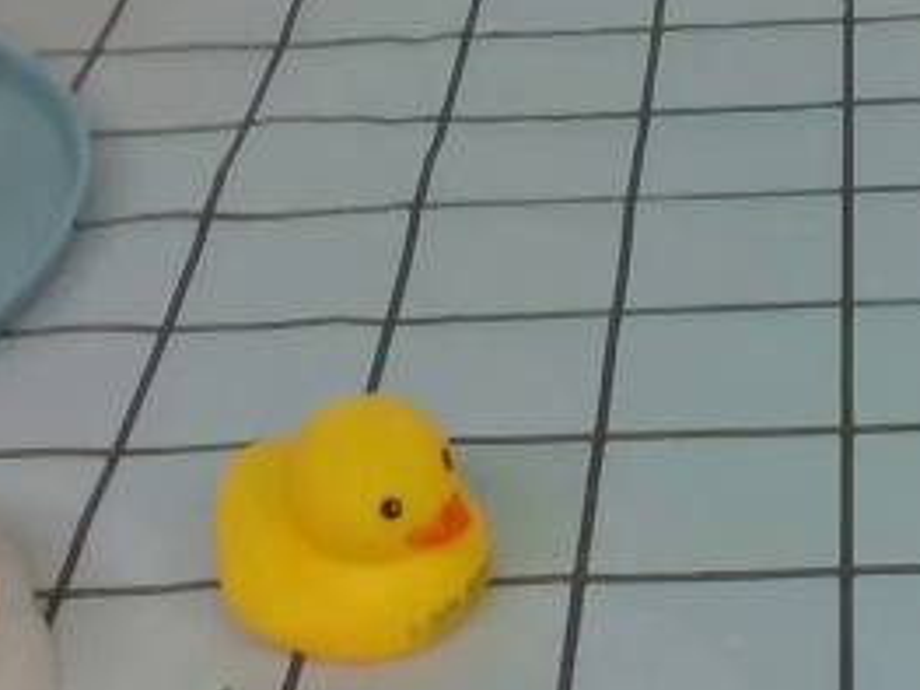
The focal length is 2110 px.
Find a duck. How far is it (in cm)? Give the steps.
Pixel: (355, 541)
Edges: (225, 601), (463, 482)
Size in pixels = √((463 - 225)² + (601 - 482)²) = 266 px
Real size ≈ 4.3 cm
Depth = focal length · real size / size in pixels = 2110 · 4.3 / 266 = 34.1 cm
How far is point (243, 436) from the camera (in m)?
0.39
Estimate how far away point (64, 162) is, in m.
0.44
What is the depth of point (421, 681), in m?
0.34
